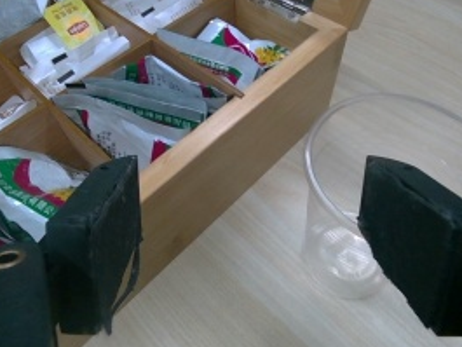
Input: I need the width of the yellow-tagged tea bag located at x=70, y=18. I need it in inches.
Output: about 1.0 inches
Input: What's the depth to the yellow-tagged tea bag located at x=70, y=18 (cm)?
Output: about 24.3 centimeters
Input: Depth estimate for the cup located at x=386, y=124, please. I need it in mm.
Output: about 171 millimeters
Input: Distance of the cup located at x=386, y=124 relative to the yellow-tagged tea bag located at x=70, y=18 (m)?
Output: about 0.200 meters
